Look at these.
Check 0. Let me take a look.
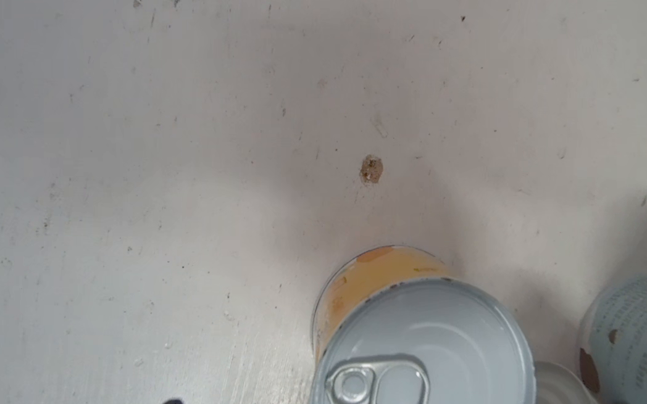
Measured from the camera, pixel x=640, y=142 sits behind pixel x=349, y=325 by 6.2 cm.
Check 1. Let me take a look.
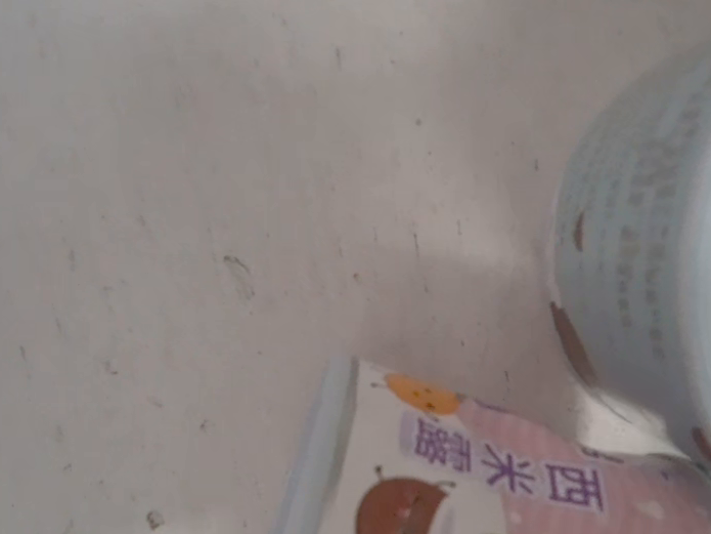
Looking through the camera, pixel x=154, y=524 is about 13.4 cm away.
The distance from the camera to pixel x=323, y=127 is 13.3 cm.
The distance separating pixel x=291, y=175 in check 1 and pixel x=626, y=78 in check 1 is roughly 6.7 cm.
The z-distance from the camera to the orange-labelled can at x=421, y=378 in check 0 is 12.4 cm.
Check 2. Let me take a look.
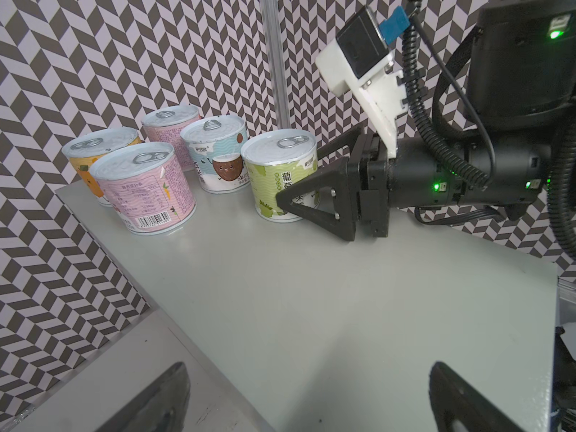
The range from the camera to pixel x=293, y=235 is 23.5 cm.
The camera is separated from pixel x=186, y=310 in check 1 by 13.3 cm.
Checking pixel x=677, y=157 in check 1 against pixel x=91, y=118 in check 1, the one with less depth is pixel x=677, y=157 in check 1.
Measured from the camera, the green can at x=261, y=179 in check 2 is 23.4 cm away.
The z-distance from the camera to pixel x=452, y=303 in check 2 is 16.1 cm.
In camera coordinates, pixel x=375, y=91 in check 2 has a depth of 19.1 cm.
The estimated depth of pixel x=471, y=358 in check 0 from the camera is 12.4 cm.
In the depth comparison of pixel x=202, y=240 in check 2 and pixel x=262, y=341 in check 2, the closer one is pixel x=262, y=341 in check 2.
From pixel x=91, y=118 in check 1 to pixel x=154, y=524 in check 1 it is 7.2 cm.
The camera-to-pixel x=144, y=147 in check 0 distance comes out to 18.3 cm.
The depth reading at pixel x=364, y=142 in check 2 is 21.0 cm.
